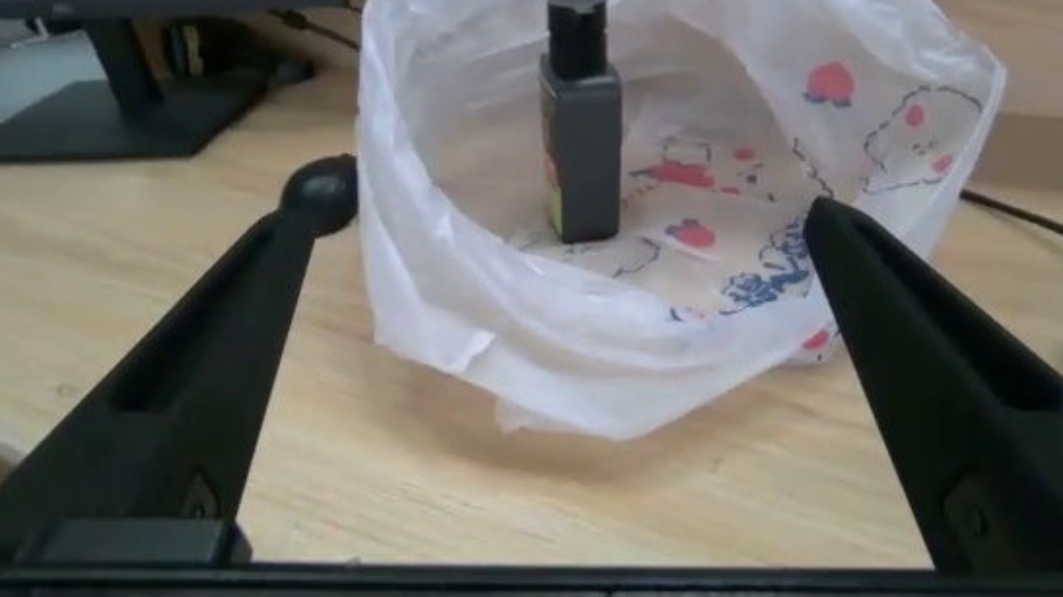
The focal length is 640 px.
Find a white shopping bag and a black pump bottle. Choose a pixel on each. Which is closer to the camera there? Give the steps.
White shopping bag: at (675, 316), depth ≈ 30.6 cm
Black pump bottle: at (580, 121), depth ≈ 34.6 cm
Compare the depths: 30.6 < 34.6
Closer: white shopping bag
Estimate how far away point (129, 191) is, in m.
0.50
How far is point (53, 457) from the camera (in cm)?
6.8
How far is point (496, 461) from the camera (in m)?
0.27
